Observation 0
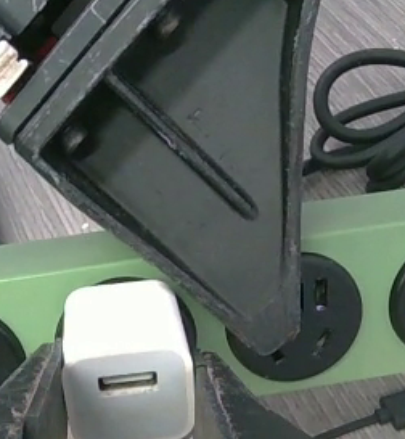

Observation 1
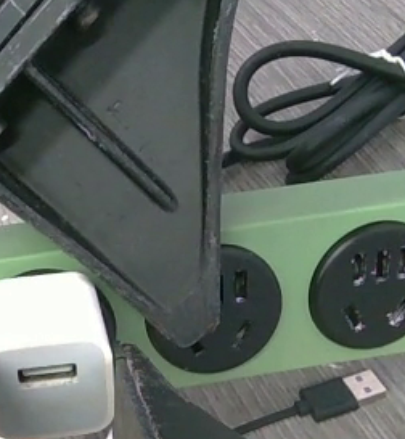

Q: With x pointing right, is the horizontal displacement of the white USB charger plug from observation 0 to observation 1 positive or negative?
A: negative
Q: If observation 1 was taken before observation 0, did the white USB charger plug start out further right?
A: no
